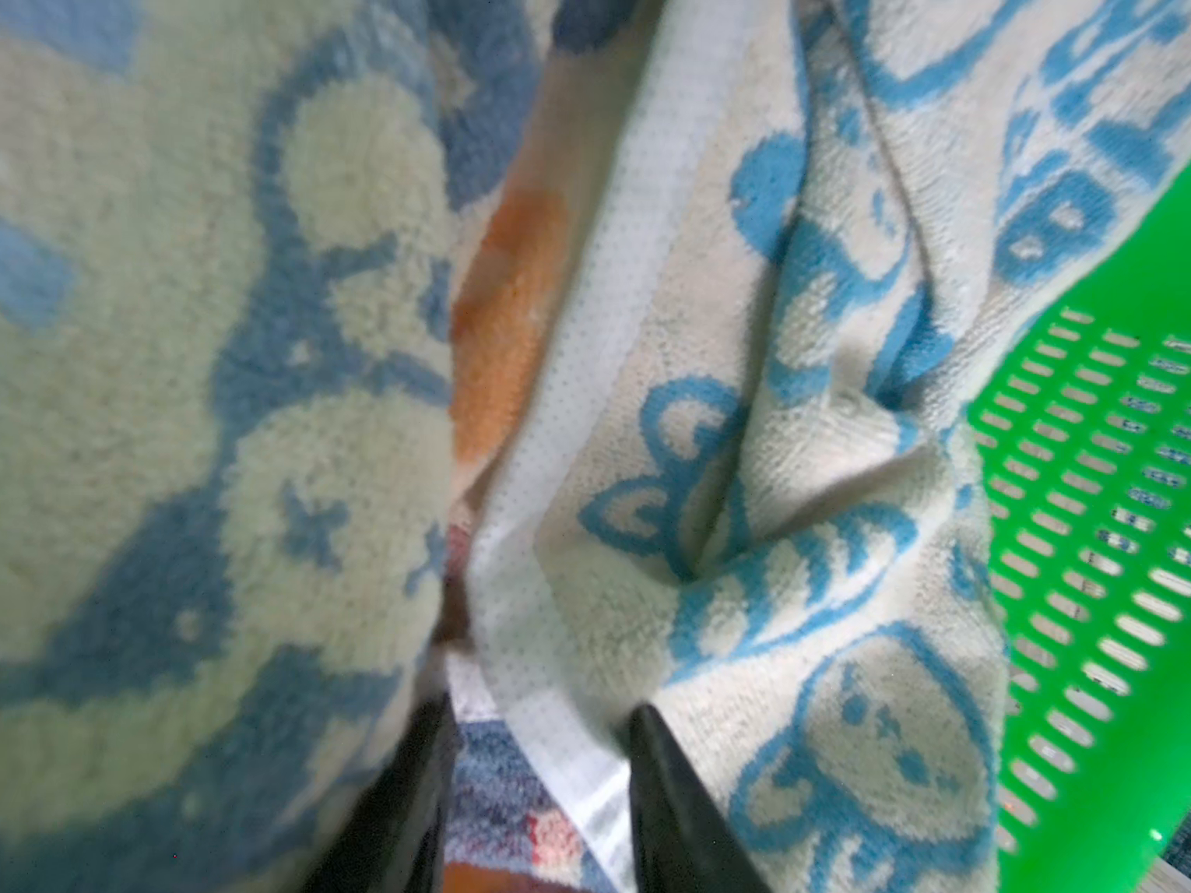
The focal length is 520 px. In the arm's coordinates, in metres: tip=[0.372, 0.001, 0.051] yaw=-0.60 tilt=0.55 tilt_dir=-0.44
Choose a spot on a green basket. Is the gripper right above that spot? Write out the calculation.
Green basket: at (1156, 392)
Going straight down, the gripper lands at: (537, 739)
Error right in the image ≈ 0.189 m
Error up in the image ≈ 0.039 m
Image right, in the arm's axes = (cos(yaw), sin(yaw)) = (cos(-0.60), sin(-0.60)) = (0.825, -0.565)
Image up, in the arm's axes = (-sin(yaw), cos(yaw)) = (0.565, 0.825)
Move = error right × image right + error up × image up = 0.189 × (0.825, -0.565) + 0.039 × (0.565, 0.825) = (0.178, -0.075) m
New position = tip + move = (0.372, 0.001) + (0.178, -0.075) = (0.550, -0.074) m
Distance to move = √(0.178² + (-0.075)²) = 0.193 m
Lined up (within 0.02 m)? 0.193 ≥ 0.02, so no
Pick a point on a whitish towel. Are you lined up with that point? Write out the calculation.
Whitish towel: at (832, 438)
Going straight down, the gripper lands at: (537, 739)
Error right in the image ≈ 0.064 m
Error up in the image ≈ 0.044 m
Image right, in the arm's axes = (cos(yaw), sin(yaw)) = (cos(-0.60), sin(-0.60)) = (0.825, -0.565)
Image up, in the arm's axes = (-sin(yaw), cos(yaw)) = (0.565, 0.825)
Move = error right × image right + error up × image up = 0.064 × (0.825, -0.565) + 0.044 × (0.565, 0.825) = (0.078, 0.000) m
New position = tip + move = (0.372, 0.001) + (0.078, 0.000) = (0.450, 0.001) m
Distance to move = √(0.078² + 0.000²) = 0.078 m
Lined up (within 0.02 m)? 0.078 ≥ 0.02, so no
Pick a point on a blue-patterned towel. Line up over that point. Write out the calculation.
Blue-patterned towel: at (104, 392)
Going straight down, the gripper lands at: (537, 739)
Error right in the image ≈ -0.046 m
Error up in the image ≈ 0.067 m
Image right, in the arm's axes = (cos(yaw), sin(yaw)) = (cos(-0.60), sin(-0.60)) = (0.825, -0.565)
Image up, in the arm's axes = (-sin(yaw), cos(yaw)) = (0.565, 0.825)
Move = error right × image right + error up × image up = -0.046 × (0.825, -0.565) + 0.067 × (0.565, 0.825) = (0.000, 0.081) m
New position = tip + move = (0.372, 0.001) + (0.000, 0.081) = (0.372, 0.082) m
Distance to move = √(0.000² + 0.081²) = 0.081 m
Lined up to begin with (within 0.02 m)? 0.081 ≥ 0.02, so no
